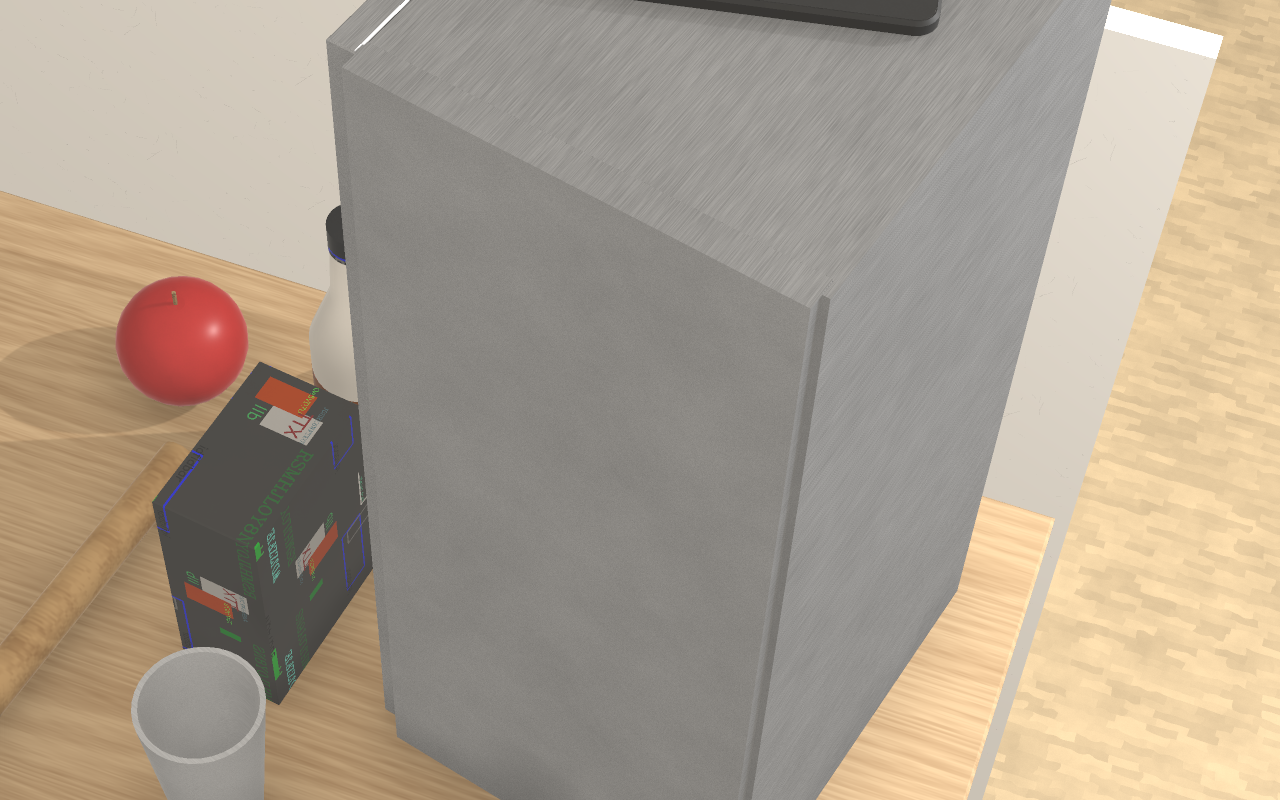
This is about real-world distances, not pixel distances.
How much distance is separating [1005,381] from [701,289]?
1.266 ft

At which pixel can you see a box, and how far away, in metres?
[268,526], 1.273 metres

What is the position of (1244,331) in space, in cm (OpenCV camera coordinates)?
(64.2, -7.3, 266.5)

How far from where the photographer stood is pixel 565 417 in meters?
1.05

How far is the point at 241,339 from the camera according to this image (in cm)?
148.5

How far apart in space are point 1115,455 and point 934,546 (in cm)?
128.4

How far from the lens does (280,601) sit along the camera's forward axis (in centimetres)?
132.9

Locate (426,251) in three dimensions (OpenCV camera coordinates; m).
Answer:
(-0.087, -0.060, 1.018)

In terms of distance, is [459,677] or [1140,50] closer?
[459,677]

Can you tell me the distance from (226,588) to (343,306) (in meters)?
0.16

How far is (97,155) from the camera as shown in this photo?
1931 millimetres

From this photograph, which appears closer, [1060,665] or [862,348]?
[862,348]

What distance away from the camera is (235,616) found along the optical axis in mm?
1334

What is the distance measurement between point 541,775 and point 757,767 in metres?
0.17

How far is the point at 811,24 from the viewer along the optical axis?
0.98 metres

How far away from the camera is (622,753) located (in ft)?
4.06

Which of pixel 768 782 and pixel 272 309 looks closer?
pixel 768 782

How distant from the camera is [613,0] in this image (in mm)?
988
